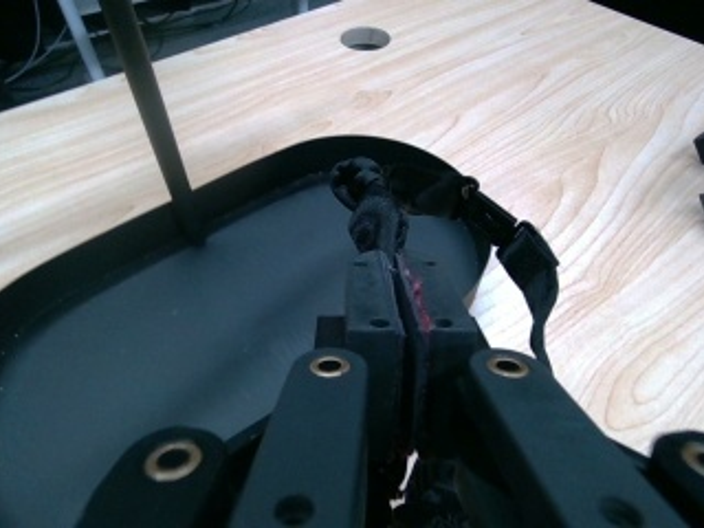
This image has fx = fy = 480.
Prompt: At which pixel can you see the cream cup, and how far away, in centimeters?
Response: I don't see a cream cup.

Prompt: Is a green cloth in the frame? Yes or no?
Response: No.

